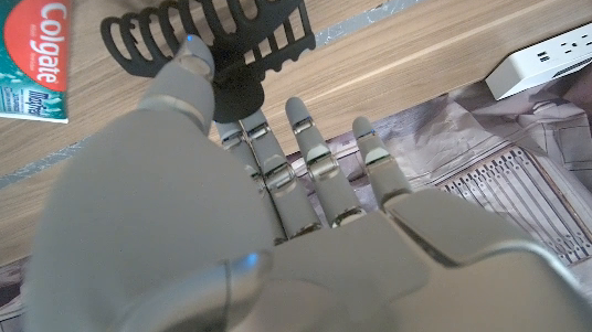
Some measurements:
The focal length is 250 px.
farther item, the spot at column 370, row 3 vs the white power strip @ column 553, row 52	the white power strip @ column 553, row 52
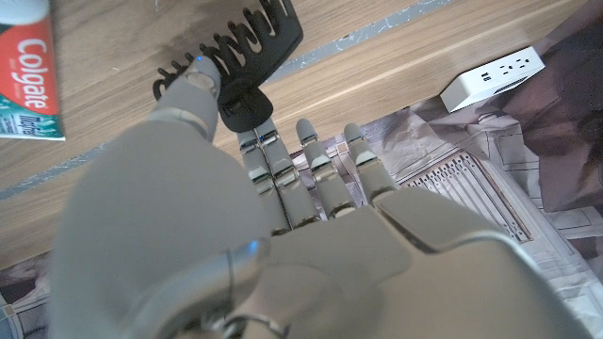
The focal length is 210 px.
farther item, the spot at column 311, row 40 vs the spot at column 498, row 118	the spot at column 498, row 118
